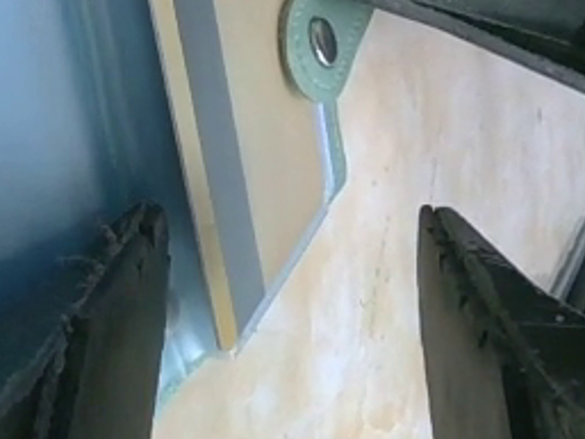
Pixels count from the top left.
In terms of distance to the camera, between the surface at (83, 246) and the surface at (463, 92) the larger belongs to the surface at (463, 92).
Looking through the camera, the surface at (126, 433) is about 11 centimeters away.
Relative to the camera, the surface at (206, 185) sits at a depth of 16 centimeters.
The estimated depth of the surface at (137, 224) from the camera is 13 centimeters.
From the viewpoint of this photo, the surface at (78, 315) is 10 centimeters away.
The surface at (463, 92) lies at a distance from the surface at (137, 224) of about 21 centimeters.
